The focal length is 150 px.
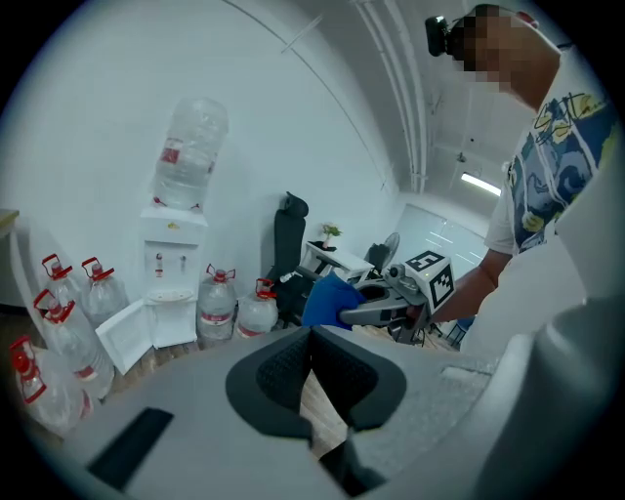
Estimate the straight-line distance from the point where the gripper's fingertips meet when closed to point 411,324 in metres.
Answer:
0.181

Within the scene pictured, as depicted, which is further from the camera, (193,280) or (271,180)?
(271,180)

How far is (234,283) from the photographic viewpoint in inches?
46.29

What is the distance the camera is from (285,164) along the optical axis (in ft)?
3.462

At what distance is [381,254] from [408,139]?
2080 millimetres

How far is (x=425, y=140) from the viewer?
1535mm

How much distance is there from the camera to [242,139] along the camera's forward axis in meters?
0.745

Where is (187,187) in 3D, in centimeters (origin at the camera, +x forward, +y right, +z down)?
(51.2, -56.0, -27.9)

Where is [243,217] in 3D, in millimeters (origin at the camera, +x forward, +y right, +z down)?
(1009, -502, -235)

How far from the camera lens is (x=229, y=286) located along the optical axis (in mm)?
895

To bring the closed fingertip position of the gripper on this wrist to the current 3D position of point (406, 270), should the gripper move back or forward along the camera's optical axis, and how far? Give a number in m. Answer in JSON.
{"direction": "forward", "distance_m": 0.108}

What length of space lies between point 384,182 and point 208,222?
287.7 centimetres

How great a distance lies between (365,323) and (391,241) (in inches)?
113.35

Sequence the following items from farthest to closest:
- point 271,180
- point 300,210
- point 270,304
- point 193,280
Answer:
point 300,210 → point 271,180 → point 270,304 → point 193,280

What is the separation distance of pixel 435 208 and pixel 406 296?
4192mm

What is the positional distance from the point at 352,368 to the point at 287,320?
138.5 cm

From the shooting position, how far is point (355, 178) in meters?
1.808

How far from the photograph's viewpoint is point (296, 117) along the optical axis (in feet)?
2.960

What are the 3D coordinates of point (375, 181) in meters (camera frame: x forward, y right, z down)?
(2.244, 1.068, -1.152)

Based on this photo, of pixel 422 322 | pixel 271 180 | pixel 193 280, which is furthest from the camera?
pixel 271 180

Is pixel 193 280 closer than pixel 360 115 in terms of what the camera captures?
Yes

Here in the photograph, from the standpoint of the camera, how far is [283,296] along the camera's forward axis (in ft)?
3.386

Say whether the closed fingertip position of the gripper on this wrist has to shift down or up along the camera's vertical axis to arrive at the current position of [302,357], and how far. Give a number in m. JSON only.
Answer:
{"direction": "down", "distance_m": 0.020}

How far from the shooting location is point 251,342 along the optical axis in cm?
7.5

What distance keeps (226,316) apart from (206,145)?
1020 mm

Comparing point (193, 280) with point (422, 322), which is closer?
point (422, 322)

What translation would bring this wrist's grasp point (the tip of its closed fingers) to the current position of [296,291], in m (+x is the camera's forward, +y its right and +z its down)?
(0.888, -0.118, 0.241)
